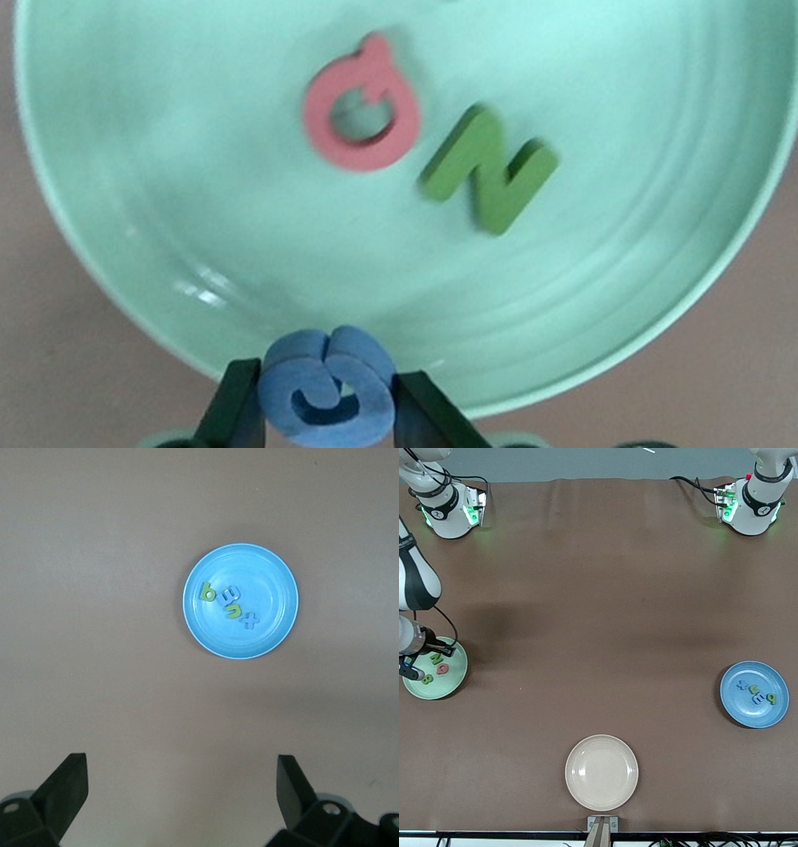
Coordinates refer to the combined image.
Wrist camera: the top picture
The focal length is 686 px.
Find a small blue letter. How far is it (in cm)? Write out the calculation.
Position in the image: (325, 392)
Edges: (258, 389), (391, 389)
Size in the image = 391 - 258 = 133 px
Actual size ≈ 2.8 cm
Distance from the camera = focal length × actual size / size in the image = 686 × 2.8 / 133 = 14.4 cm
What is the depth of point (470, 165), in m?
0.195
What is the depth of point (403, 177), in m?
0.202
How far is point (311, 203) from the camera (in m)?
0.204
